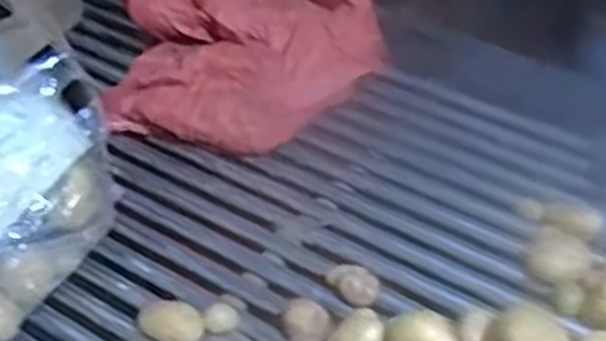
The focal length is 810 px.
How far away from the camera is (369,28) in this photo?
0.851 m

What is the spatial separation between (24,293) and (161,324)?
11.4 centimetres

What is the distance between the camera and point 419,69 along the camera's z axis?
990mm

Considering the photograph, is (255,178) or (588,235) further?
(255,178)

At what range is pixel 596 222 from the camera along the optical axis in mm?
752

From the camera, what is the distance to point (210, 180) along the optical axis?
84.9 cm

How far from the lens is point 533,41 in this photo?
6.969ft

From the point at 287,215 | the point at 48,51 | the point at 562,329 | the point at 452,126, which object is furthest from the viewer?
the point at 452,126

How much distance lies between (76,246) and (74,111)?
0.388ft

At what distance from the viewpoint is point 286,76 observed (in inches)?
33.47

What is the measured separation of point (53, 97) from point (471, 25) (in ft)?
4.801

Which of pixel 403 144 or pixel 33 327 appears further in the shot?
pixel 403 144

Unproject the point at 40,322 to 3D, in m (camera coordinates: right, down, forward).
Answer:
(-0.226, 0.131, 0.705)

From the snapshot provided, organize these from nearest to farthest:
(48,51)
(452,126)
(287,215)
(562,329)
(562,329) → (48,51) → (287,215) → (452,126)

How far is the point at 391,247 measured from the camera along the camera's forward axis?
0.793 meters

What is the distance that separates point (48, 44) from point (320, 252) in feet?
1.017

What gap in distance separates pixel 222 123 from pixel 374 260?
0.219 meters

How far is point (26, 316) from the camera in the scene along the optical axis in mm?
685

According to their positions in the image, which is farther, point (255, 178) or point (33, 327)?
point (255, 178)

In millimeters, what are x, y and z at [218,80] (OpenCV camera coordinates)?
(-92, -99, 896)

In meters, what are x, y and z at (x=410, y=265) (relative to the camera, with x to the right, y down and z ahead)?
(0.105, 0.092, 0.776)

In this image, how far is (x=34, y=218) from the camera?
2.228 feet

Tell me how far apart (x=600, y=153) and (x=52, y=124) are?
536 mm
